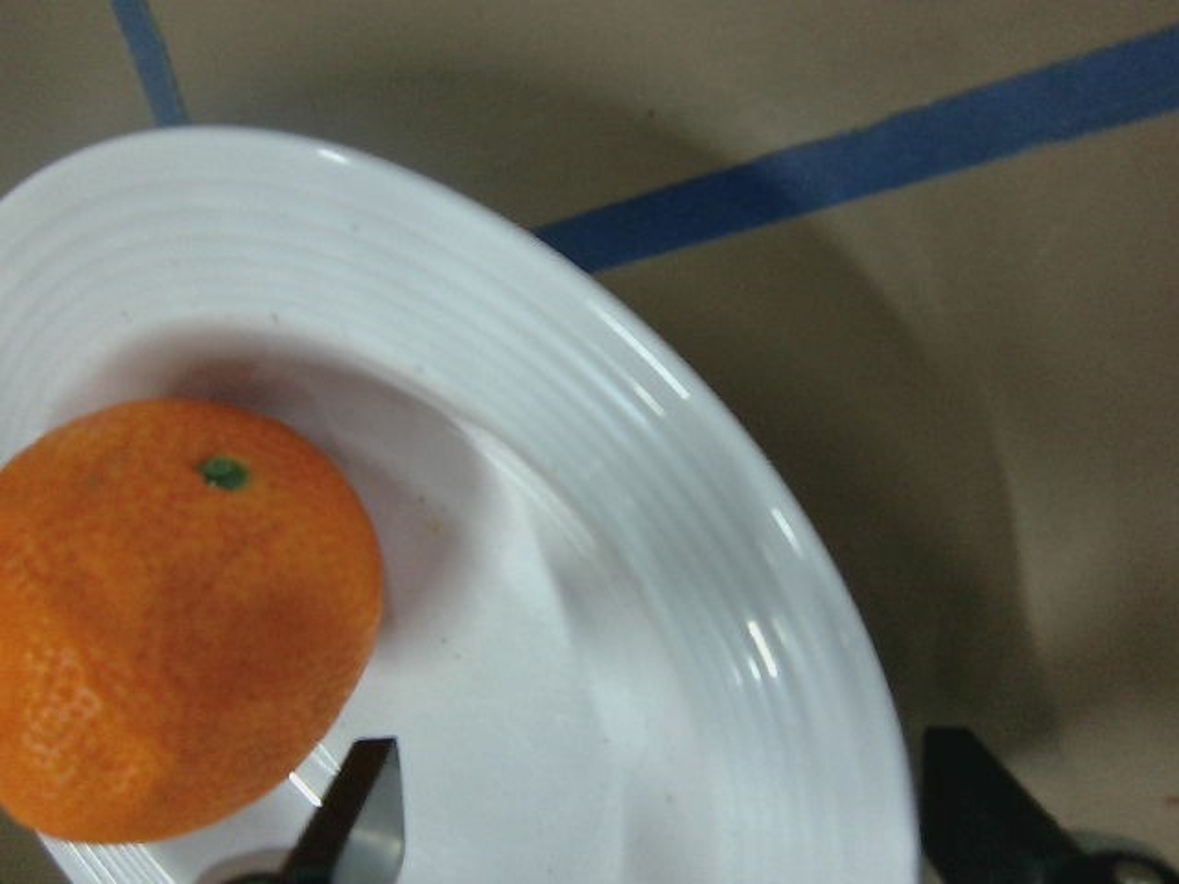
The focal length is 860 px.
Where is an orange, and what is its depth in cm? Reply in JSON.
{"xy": [174, 616], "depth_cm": 12.3}
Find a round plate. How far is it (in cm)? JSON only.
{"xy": [608, 404], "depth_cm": 11.7}
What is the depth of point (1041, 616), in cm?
13.2
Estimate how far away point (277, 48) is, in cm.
15.6
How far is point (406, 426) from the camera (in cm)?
15.6
